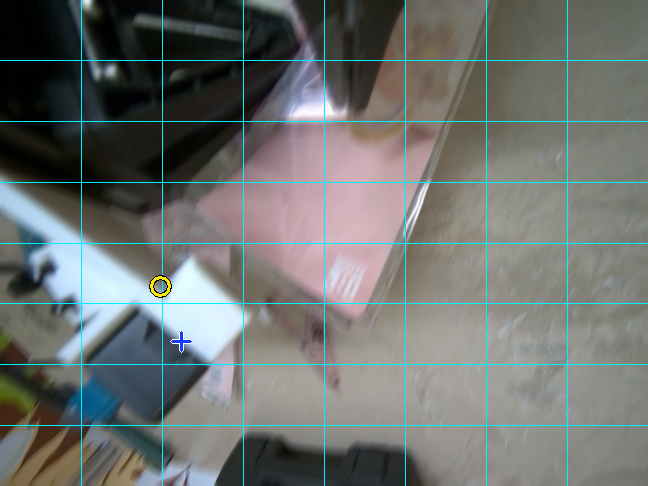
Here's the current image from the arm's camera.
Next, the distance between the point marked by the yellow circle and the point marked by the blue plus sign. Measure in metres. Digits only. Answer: 0.018
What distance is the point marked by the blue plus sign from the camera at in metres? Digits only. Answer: 0.092
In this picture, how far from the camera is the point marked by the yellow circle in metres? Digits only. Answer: 0.094
